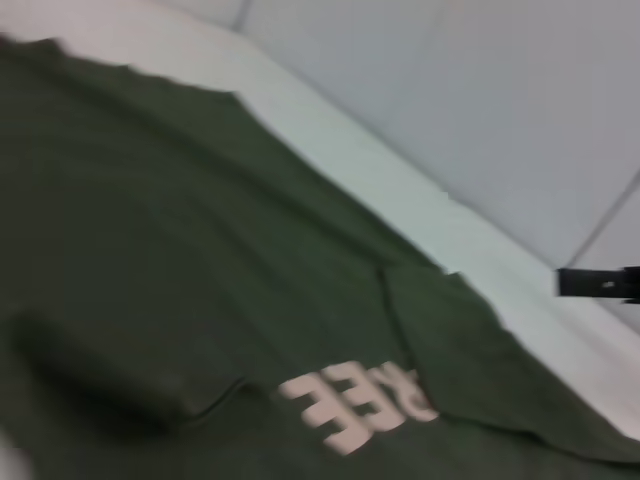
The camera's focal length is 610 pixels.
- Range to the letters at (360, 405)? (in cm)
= 36.6
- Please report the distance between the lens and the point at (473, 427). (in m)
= 0.410
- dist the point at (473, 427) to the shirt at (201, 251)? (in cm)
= 22.0
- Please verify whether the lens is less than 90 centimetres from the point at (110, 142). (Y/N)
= Y.
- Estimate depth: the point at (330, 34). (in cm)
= 107.9
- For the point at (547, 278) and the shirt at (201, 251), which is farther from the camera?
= point at (547, 278)
